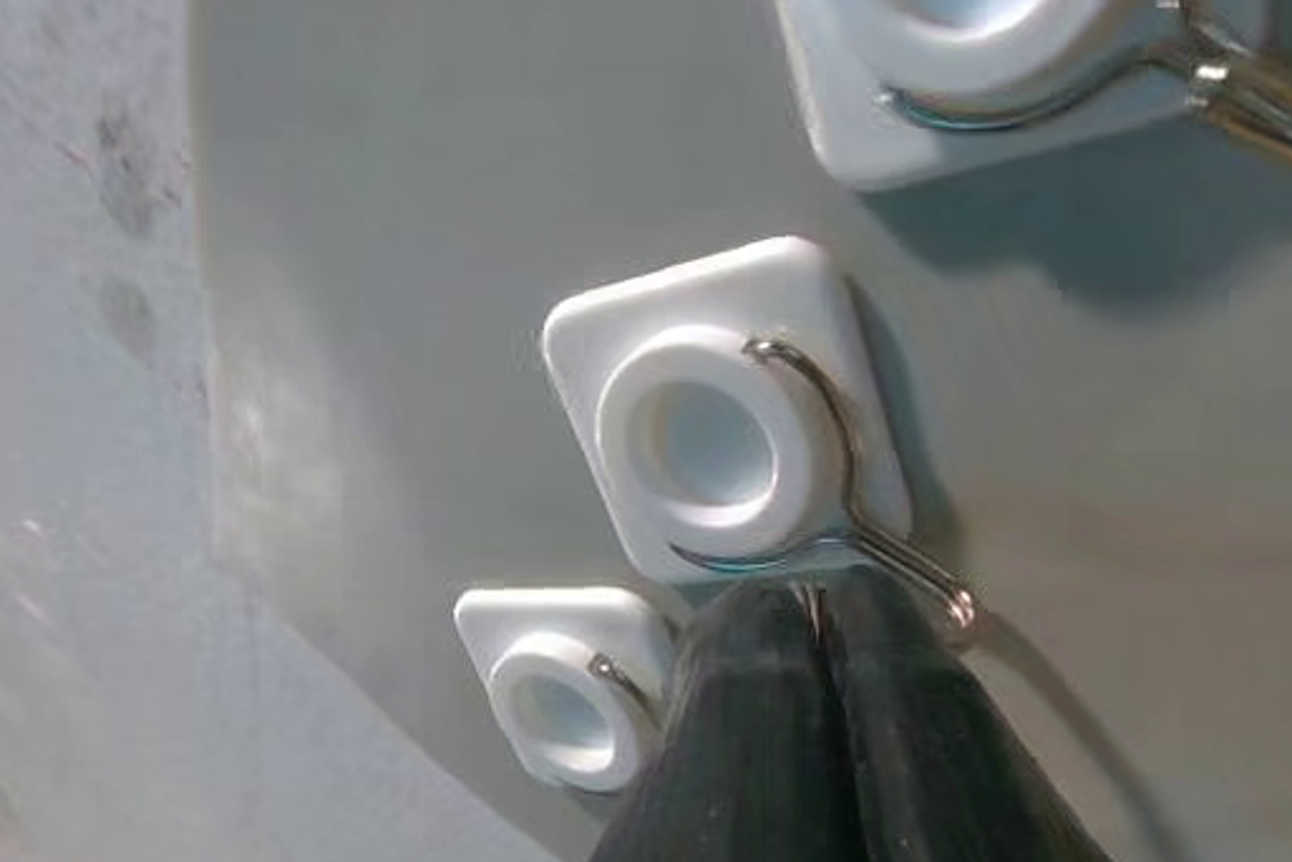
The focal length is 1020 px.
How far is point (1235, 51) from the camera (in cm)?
8.3
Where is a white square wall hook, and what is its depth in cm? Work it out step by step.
Position in the image: (708, 444)
Edge pixels: (680, 265), (762, 553)
Size in the image = √((762 - 680)² + (553 - 265)²) = 299 px
Real size ≈ 3.7 cm
Distance = focal length · real size / size in the image = 1020 · 3.7 / 299 = 12.6 cm
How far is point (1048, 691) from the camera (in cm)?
12.4
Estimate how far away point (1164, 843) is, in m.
0.126
